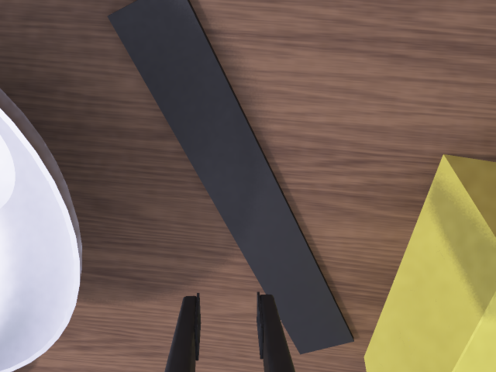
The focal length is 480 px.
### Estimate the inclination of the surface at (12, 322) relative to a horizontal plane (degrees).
53

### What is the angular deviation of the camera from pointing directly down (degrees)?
30

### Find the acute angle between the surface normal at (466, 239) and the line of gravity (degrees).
90

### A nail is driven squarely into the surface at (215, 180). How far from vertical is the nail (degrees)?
0

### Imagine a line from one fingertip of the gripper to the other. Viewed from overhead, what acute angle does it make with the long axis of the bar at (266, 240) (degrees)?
65

